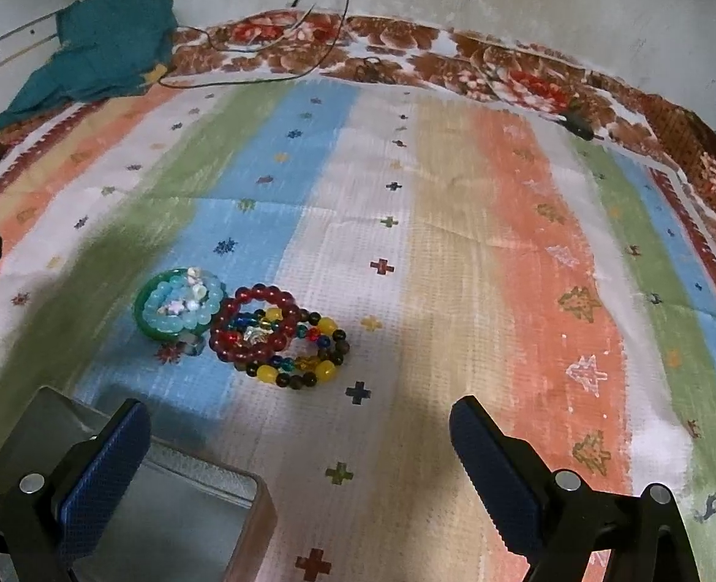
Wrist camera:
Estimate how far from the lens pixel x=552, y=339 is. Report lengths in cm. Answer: approx. 28.6 centimeters
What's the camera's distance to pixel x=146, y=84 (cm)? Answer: approx. 62.6 centimeters
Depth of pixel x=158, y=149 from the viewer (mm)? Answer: approx. 443 millimeters
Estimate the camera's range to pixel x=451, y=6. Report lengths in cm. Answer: approx. 72.0 centimeters
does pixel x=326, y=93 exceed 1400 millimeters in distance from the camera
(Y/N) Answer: N
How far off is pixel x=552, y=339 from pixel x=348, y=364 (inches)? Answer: approx. 6.8 inches
